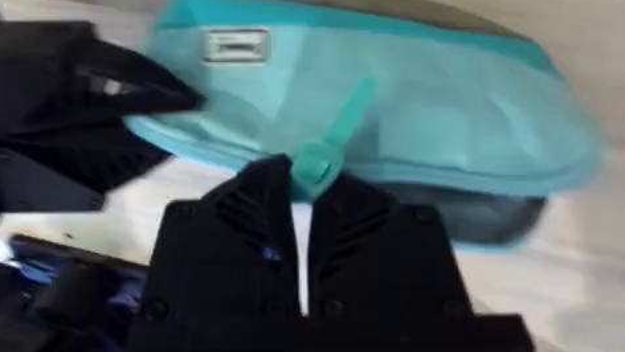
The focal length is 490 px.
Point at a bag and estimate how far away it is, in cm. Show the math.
Pixel: (452, 107)
Opposite edges: (149, 42), (594, 171)
Apparent span = sqrt((594 - 149)^2 + (171 - 42)^2) = 463 px
Real span: about 22.6 cm
Distance from the camera = focal length * real span / apparent span = 490 * 22.6 / 463 = 23.9 cm
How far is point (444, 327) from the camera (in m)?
0.103
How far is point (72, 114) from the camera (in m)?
0.220
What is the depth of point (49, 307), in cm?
47.1
